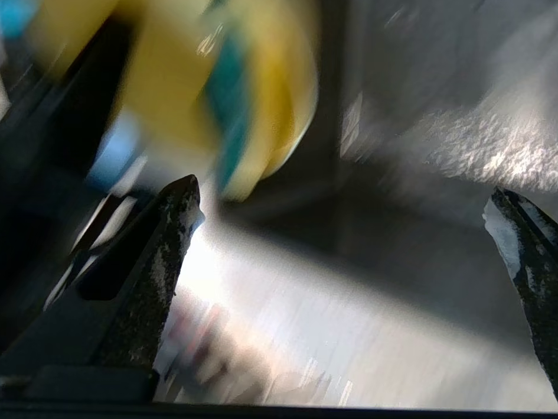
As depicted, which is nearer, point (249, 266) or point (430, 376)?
point (430, 376)

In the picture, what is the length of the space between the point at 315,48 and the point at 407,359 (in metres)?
0.31

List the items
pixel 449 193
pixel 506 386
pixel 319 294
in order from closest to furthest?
pixel 506 386 < pixel 319 294 < pixel 449 193

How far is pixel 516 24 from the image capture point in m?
0.33

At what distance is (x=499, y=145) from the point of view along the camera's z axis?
36.0 cm

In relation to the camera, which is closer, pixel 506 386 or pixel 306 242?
pixel 506 386

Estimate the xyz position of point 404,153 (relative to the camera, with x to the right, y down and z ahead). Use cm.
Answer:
(14.7, -6.5, 43.4)

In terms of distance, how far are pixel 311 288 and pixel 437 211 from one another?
20.6cm

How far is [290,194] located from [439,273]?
0.19 m

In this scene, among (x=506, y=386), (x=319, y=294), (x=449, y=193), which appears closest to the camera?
(x=506, y=386)

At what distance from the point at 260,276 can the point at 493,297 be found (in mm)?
189

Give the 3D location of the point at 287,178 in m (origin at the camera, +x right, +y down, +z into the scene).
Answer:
(0.010, -0.035, 0.426)

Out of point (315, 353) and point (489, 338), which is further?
point (315, 353)

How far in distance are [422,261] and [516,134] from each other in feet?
0.52

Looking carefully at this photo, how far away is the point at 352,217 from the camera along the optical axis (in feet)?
1.34

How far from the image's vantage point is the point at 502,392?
0.21m

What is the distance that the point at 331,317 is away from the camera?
0.963 feet

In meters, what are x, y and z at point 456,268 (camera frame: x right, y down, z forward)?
(0.150, 0.050, 0.310)

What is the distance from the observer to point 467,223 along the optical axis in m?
0.40

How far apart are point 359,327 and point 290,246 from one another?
0.318 ft

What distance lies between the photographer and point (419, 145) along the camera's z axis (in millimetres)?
419

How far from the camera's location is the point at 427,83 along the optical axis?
396 mm

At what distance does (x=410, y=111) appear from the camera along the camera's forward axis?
0.42 metres
